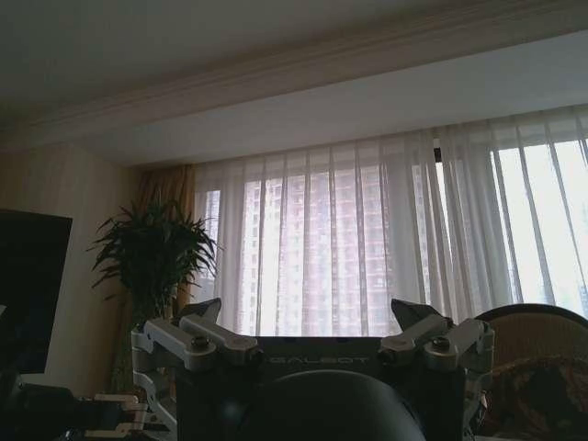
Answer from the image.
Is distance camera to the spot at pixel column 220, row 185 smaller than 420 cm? Yes
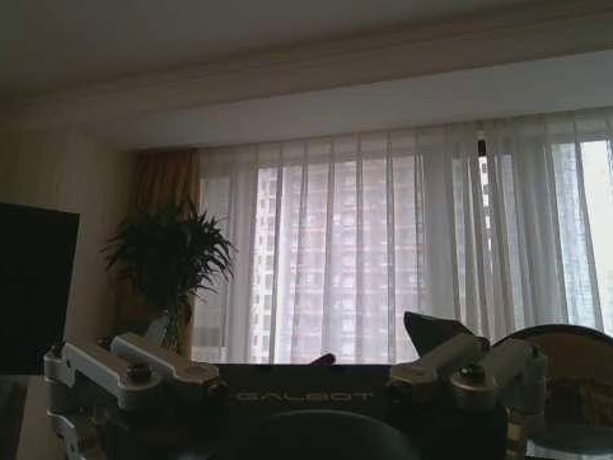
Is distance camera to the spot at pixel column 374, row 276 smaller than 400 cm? Yes
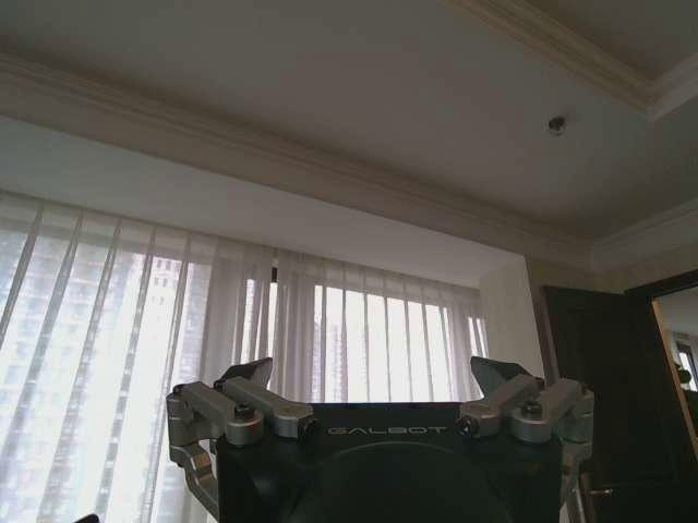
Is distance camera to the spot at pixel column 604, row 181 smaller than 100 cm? No
